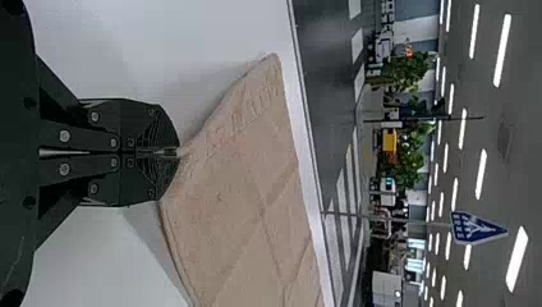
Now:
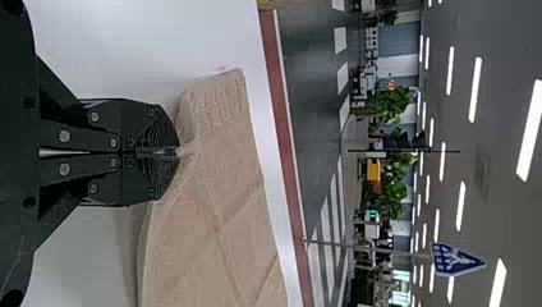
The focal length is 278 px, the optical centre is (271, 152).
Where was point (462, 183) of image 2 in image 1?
[483, 151]
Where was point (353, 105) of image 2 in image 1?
[368, 74]
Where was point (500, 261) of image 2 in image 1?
[521, 229]
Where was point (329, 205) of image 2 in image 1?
[345, 177]
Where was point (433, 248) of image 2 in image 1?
[453, 217]
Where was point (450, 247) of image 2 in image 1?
[470, 215]
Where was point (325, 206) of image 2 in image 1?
[341, 178]
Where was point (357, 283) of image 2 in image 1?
[372, 251]
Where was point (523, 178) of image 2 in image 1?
out of view
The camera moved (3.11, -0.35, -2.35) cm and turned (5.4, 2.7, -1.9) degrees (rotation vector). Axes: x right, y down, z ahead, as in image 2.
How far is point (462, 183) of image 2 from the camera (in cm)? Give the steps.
In image 1: (483, 151)
Lens distortion: small
With the camera's turn undone = (483, 151) rotated by (-5.4, -2.7, 1.9) degrees = (463, 183)
Shift in x = 463 − 462 = 1 px, too small to triangulate
Estimated depth ≈ 625.7 cm
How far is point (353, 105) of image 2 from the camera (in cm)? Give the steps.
In image 1: (368, 74)
Lens distortion: small
With the camera's turn undone = (368, 74) rotated by (-5.4, -2.7, 1.9) degrees = (354, 105)
Shift in x = 354 − 353 = 1 px, too small to triangulate
Estimated depth ≈ 896.9 cm
